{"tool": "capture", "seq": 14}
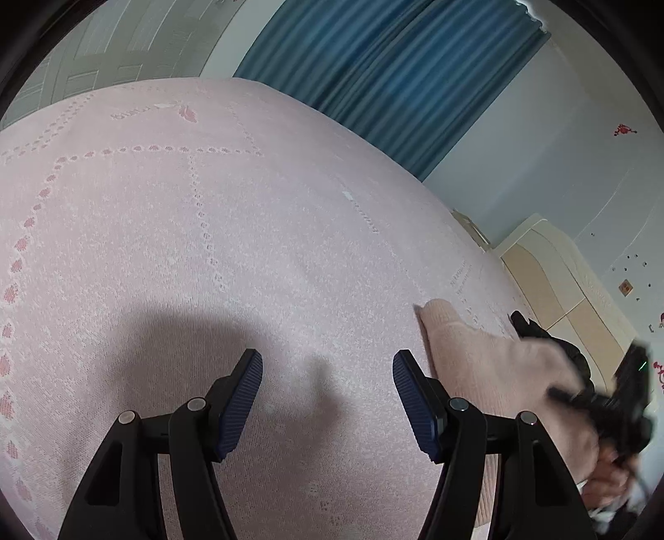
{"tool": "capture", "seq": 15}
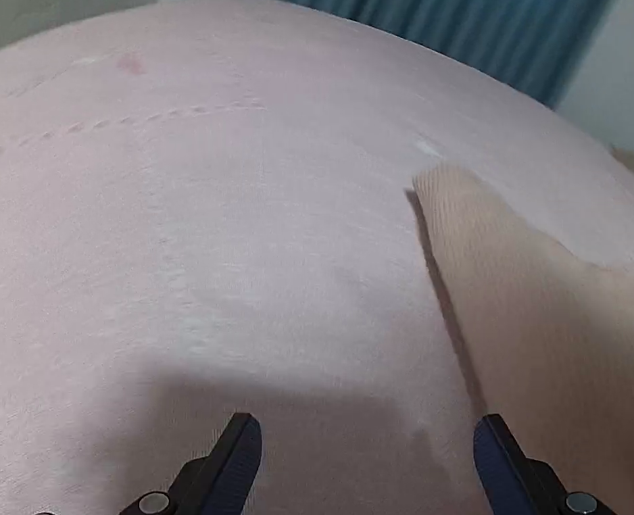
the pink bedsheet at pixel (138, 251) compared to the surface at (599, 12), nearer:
The pink bedsheet at pixel (138, 251).
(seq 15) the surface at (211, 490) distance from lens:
0.08 meters.
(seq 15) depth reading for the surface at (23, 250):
0.20 meters.
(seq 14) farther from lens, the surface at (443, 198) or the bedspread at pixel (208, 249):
The surface at (443, 198).
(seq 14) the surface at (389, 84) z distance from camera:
1.50 meters.
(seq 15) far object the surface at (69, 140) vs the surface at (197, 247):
The surface at (69, 140).
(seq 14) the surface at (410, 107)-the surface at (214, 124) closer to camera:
The surface at (214, 124).
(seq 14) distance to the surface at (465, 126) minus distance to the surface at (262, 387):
1.47 meters.
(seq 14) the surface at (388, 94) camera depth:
1.56 meters.
